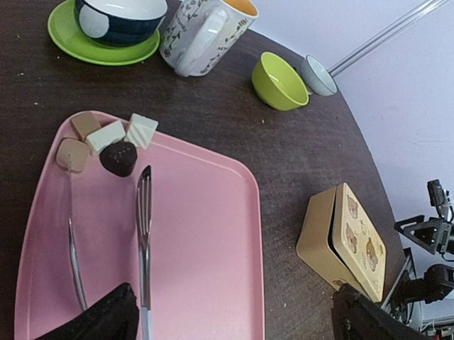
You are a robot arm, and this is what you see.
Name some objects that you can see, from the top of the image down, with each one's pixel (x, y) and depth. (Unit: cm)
dark blue bowl: [111, 23], 18.2 cm
green plate: [63, 30], 19.3 cm
white floral mug: [200, 32], 20.6 cm
light blue bowl: [314, 75], 46.6 cm
yellow-green bowl: [275, 82], 41.8 cm
beige candy: [84, 124], 17.5 cm
white chocolate: [141, 130], 20.1 cm
white chocolate: [113, 132], 18.7 cm
beige candy: [72, 153], 16.7 cm
dark brown chocolate: [120, 159], 18.8 cm
silver fork: [144, 190], 17.9 cm
beige box: [338, 240], 25.7 cm
silver knife: [74, 265], 14.6 cm
pink tray: [207, 277], 21.1 cm

